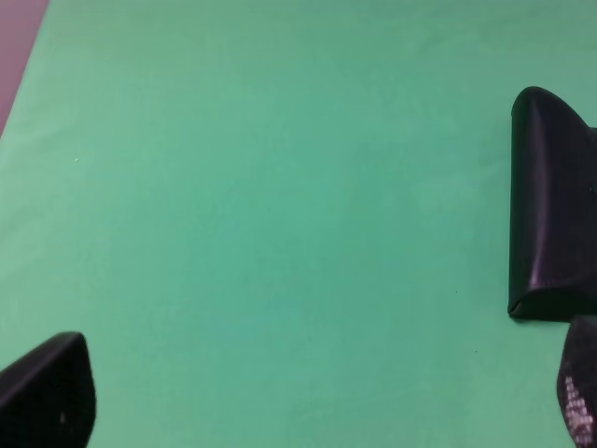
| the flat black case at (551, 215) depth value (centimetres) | 35 |
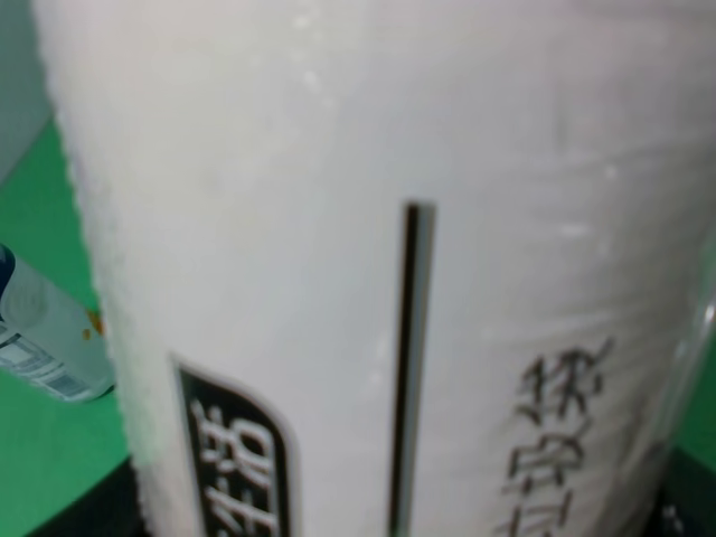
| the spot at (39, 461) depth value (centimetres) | 37 |
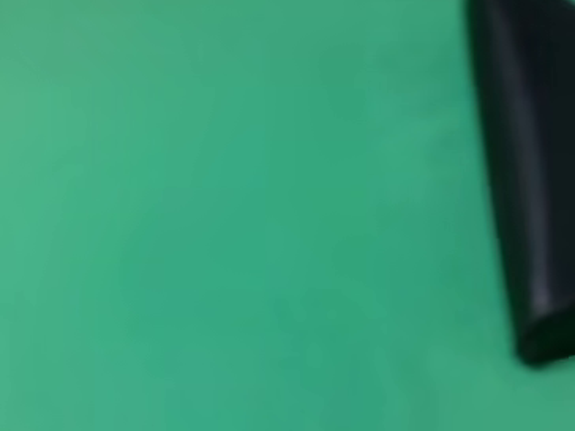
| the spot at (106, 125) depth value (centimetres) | 43 |
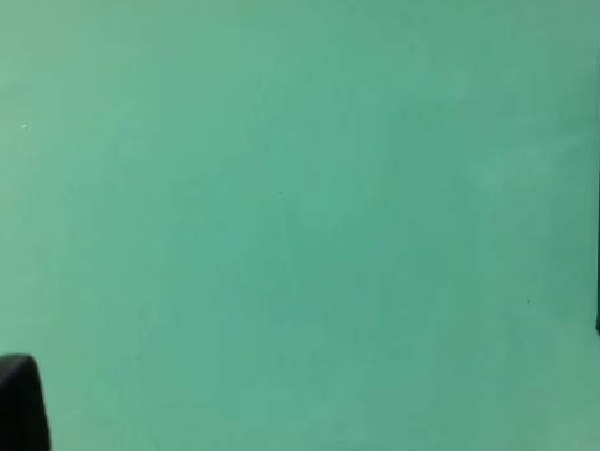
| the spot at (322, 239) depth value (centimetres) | 39 |
